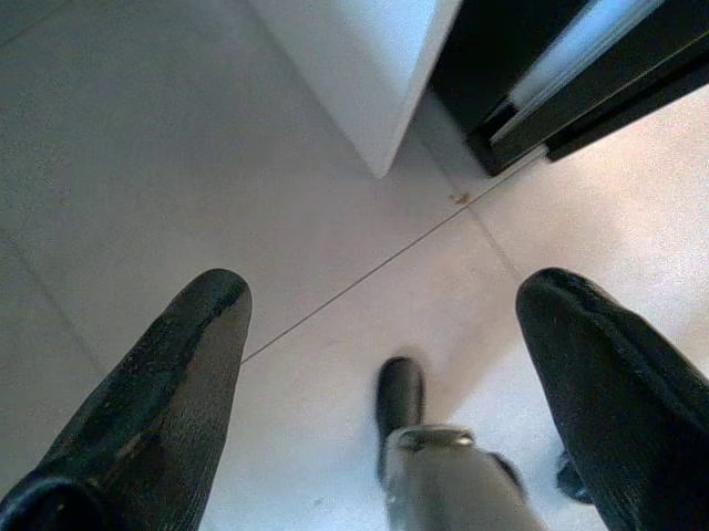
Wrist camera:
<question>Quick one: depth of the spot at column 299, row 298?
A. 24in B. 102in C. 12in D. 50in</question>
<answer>A</answer>
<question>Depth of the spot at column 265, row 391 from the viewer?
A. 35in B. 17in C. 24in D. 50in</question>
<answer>C</answer>
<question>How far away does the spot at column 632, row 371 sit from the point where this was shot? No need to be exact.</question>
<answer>3in.</answer>
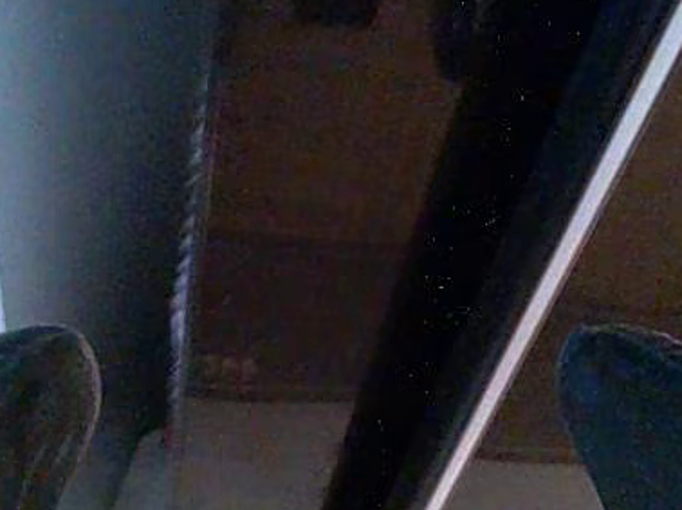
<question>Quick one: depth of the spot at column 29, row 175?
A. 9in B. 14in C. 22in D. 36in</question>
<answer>B</answer>
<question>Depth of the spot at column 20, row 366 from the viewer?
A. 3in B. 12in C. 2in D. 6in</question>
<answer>A</answer>
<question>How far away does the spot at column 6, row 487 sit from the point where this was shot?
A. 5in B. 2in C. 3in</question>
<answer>C</answer>
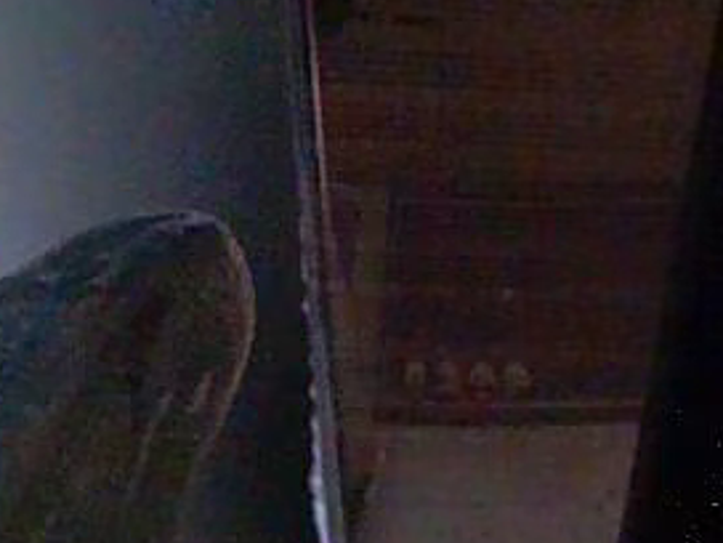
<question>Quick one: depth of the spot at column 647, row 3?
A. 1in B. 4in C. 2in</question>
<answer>B</answer>
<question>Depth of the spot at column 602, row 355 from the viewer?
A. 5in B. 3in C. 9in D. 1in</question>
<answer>A</answer>
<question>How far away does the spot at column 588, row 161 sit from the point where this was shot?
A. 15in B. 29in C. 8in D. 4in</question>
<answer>D</answer>
